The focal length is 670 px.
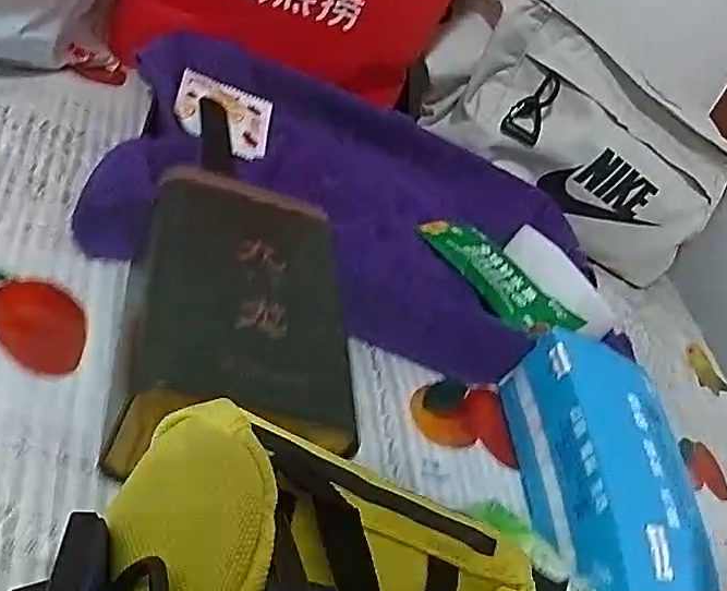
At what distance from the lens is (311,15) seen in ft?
1.483

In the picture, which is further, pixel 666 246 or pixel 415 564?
pixel 666 246

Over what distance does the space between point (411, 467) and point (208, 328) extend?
0.140 m

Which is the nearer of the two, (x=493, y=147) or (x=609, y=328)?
(x=609, y=328)

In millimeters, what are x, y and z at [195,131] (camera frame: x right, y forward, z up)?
(-98, 390, 101)

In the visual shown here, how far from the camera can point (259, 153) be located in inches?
16.38

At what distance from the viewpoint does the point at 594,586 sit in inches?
10.60

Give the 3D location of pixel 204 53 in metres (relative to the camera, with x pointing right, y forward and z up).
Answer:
(-0.101, 0.431, 0.168)

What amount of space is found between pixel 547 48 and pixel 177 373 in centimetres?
43.3

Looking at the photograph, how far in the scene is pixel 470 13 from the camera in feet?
1.705

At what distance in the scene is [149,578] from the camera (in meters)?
0.100

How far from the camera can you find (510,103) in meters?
0.524

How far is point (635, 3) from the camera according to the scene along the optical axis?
64.8 cm

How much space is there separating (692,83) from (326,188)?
23.04 inches

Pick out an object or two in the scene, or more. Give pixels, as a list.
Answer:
- yellow mesh pouch (242, 577)

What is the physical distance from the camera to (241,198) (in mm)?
273

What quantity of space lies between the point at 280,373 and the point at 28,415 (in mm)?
98

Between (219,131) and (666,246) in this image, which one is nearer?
(219,131)
